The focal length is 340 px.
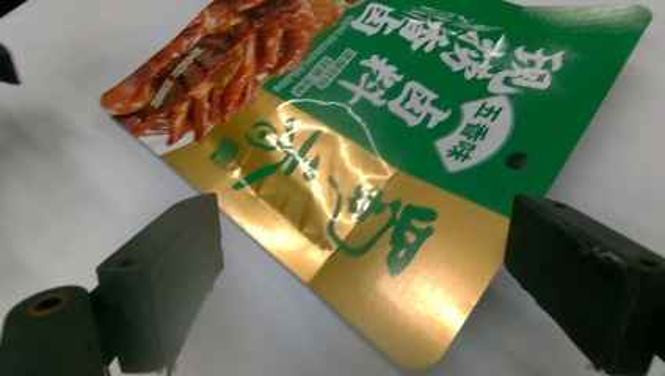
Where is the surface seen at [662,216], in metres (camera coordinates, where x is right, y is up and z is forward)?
(0.114, -0.010, 0.117)

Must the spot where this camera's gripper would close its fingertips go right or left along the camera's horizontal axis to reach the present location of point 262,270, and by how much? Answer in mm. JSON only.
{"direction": "left", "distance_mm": 37}

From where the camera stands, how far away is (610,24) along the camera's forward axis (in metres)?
0.141

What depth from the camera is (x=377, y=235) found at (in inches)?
5.07

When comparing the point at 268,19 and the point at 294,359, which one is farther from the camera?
the point at 268,19

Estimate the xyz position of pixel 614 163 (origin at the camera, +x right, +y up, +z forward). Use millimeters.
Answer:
(107, 9, 129)

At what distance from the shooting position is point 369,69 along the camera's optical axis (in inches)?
6.43

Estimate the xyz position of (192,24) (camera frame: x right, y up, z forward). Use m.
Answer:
(-0.093, 0.109, 0.226)

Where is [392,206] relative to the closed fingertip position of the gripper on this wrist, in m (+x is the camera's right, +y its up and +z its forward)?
(0.015, -0.001, 0.021)

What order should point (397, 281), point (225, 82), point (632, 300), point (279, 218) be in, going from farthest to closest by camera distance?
point (225, 82) > point (279, 218) > point (397, 281) > point (632, 300)

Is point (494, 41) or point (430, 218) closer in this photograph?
point (430, 218)

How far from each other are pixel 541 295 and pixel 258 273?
0.101 m

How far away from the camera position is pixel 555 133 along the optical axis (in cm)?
12.6

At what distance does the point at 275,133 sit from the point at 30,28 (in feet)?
0.906

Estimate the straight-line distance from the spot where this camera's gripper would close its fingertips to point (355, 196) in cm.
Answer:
2.8

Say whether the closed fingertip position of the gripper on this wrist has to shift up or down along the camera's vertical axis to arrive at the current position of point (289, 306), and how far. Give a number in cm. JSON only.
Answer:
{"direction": "down", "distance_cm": 4.0}

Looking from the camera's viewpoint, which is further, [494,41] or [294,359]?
[494,41]

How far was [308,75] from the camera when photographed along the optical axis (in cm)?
17.0

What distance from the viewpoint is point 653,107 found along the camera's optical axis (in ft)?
0.443

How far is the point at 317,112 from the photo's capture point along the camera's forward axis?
0.159 m

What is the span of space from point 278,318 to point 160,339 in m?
0.071

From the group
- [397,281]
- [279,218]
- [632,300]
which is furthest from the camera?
[279,218]

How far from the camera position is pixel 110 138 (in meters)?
0.199

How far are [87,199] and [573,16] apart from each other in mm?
254

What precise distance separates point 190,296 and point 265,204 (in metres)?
0.076

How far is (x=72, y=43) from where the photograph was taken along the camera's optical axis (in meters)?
0.258

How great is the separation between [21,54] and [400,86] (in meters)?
0.302
